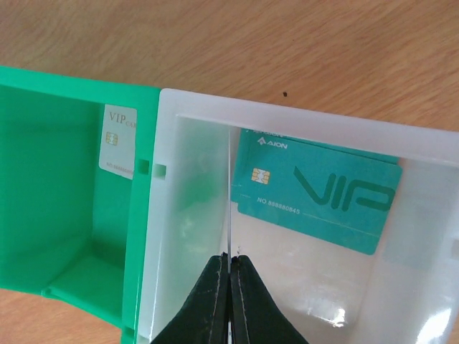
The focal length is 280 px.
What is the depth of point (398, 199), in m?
0.150
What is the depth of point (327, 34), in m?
0.160
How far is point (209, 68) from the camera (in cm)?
19.0
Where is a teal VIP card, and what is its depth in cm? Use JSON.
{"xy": [327, 193], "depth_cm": 16.4}
